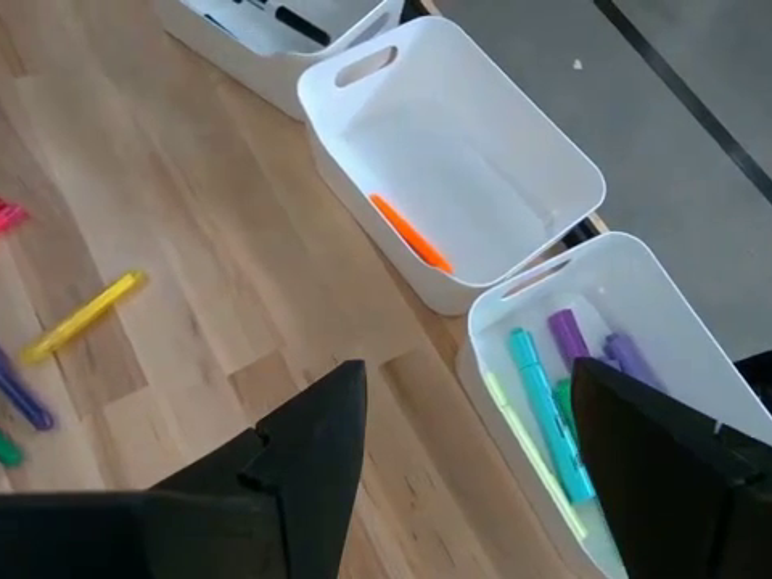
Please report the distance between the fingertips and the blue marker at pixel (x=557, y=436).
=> 25.8 centimeters, roughly.
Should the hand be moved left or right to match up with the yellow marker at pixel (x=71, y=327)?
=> Left!
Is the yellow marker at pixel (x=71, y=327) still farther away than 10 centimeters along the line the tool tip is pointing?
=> Yes
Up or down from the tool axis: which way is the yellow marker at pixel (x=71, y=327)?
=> Shift down.
